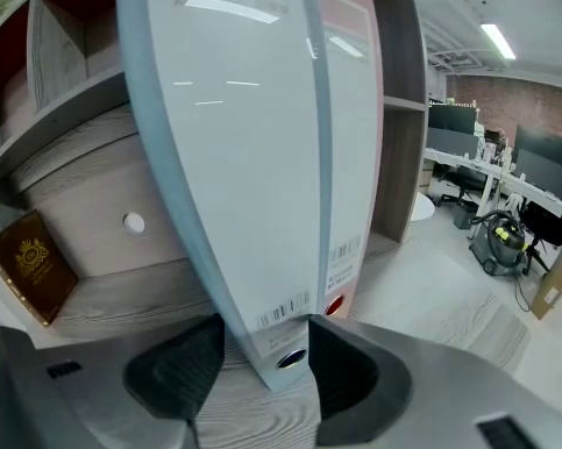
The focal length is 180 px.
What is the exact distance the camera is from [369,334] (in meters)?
0.061

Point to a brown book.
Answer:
[31, 266]

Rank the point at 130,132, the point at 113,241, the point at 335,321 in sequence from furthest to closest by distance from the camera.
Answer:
the point at 113,241 > the point at 130,132 > the point at 335,321

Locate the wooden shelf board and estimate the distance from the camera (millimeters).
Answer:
(125, 290), 279 millimeters

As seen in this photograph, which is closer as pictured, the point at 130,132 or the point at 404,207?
the point at 130,132

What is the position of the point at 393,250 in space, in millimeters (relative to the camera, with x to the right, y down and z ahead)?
(238, 53, 337)

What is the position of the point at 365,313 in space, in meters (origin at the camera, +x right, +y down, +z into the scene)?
(0.123, 0.126, 0.223)

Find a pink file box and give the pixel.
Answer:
(351, 115)

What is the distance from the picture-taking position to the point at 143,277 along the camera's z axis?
0.316m

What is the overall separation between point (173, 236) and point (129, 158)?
17.9 cm

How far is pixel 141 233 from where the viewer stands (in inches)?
12.26

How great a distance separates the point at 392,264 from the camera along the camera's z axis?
30.3cm

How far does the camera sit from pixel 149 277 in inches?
12.45

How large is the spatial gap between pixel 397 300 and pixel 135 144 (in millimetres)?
506

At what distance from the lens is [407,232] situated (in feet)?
1.280

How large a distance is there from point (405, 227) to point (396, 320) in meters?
0.216

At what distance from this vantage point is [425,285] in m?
0.248

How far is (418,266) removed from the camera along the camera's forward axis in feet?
0.945

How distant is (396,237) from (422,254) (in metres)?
0.071

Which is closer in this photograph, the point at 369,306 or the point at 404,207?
the point at 369,306

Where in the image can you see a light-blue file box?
(241, 162)
